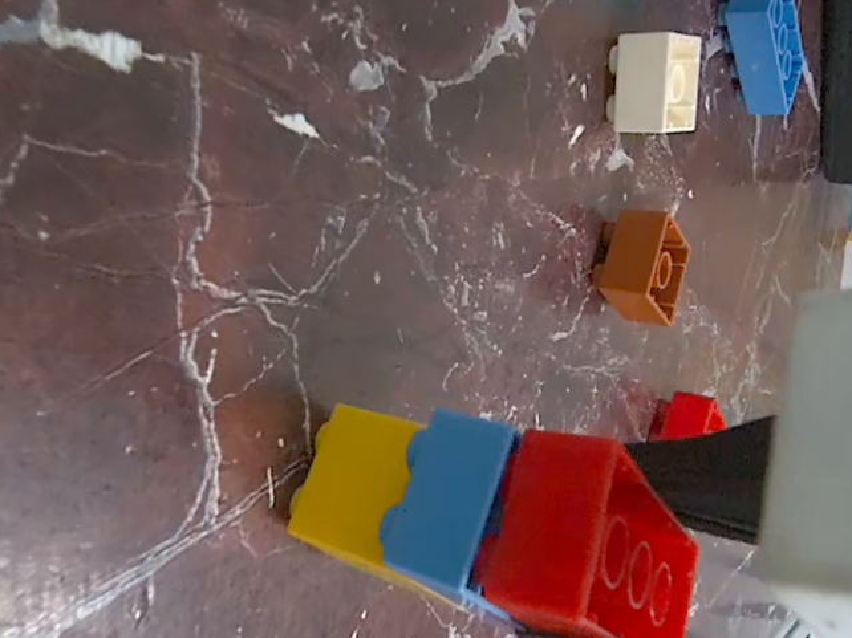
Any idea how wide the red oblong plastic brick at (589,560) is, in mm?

33

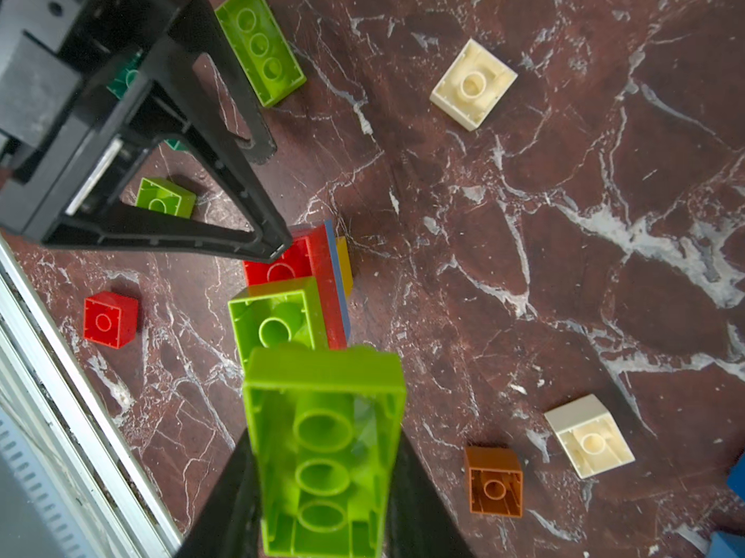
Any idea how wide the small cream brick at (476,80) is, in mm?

31

